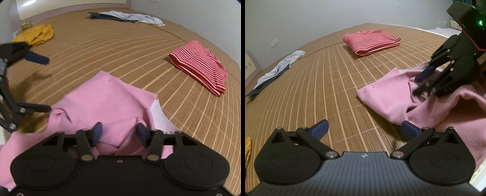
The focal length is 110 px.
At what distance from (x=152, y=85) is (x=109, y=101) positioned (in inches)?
4.28

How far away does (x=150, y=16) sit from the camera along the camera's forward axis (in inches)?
30.80

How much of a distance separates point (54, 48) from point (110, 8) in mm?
1495

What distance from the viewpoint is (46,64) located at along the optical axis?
18.9 centimetres

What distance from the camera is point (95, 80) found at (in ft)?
0.692

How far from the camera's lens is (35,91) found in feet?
0.688

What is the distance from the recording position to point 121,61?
0.295 metres

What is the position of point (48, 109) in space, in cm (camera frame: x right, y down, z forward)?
(-10.2, 1.4, 14.0)

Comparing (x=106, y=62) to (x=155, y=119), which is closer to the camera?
(x=155, y=119)

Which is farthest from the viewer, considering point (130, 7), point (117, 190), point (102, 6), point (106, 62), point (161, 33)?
point (130, 7)

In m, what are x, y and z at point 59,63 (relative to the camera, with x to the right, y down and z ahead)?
(-0.172, -0.101, 0.278)

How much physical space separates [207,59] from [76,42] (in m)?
0.507

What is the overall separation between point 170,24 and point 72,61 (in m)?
1.181

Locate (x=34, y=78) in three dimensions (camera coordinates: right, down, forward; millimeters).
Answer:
(-229, -55, 236)

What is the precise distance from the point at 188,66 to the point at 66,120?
0.330 meters

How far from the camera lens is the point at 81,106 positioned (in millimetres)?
162

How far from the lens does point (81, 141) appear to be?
75 millimetres

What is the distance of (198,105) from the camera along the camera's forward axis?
21.7 centimetres

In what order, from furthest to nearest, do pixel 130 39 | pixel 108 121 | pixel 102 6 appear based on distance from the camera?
pixel 102 6 > pixel 130 39 > pixel 108 121

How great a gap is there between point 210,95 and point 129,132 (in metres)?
0.270

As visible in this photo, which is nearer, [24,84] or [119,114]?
[119,114]

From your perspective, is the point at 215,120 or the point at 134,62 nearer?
the point at 215,120

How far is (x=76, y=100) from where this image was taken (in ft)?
0.551
